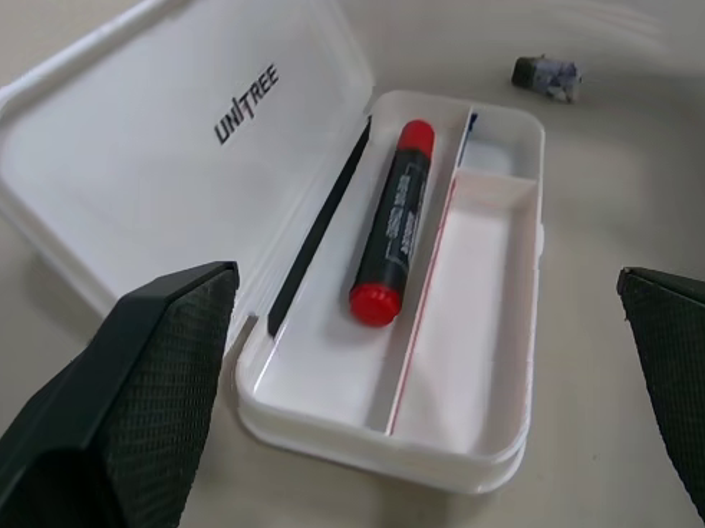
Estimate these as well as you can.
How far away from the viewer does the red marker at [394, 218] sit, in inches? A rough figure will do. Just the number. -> 9
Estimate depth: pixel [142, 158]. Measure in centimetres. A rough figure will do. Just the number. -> 16
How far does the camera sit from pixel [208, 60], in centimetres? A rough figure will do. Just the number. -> 20
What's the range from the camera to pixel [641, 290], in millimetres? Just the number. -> 94
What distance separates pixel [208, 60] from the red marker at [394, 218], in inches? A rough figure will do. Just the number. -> 3
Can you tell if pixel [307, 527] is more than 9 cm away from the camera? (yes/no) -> Yes
